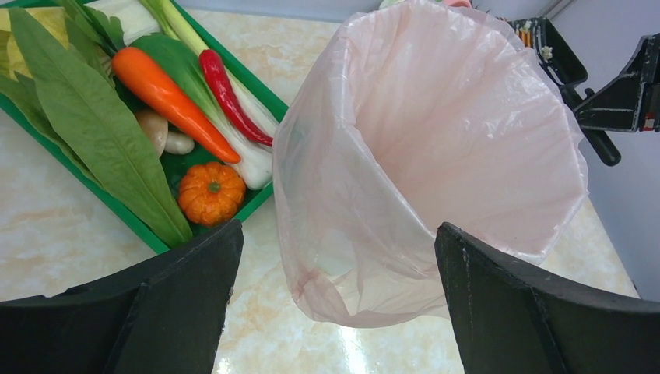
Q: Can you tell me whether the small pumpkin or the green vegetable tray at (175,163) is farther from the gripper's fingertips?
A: green vegetable tray
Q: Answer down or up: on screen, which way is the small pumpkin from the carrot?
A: down
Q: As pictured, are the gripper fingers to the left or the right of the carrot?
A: right
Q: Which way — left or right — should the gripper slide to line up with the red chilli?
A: left
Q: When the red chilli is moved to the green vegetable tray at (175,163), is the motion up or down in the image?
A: down
